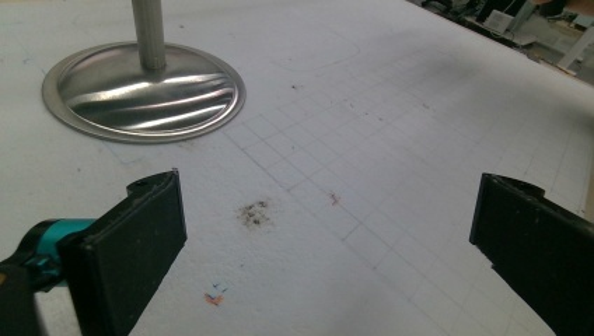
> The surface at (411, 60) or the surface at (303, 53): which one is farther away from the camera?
The surface at (411, 60)
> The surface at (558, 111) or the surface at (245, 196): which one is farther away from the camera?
The surface at (558, 111)
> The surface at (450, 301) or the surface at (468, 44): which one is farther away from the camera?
The surface at (468, 44)
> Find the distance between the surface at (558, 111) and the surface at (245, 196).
About 45.5 centimeters
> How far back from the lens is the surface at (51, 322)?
About 11.9 centimeters
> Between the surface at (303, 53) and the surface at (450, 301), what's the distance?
About 29.4 centimeters
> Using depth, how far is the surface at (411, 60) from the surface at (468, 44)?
About 20.6 centimeters
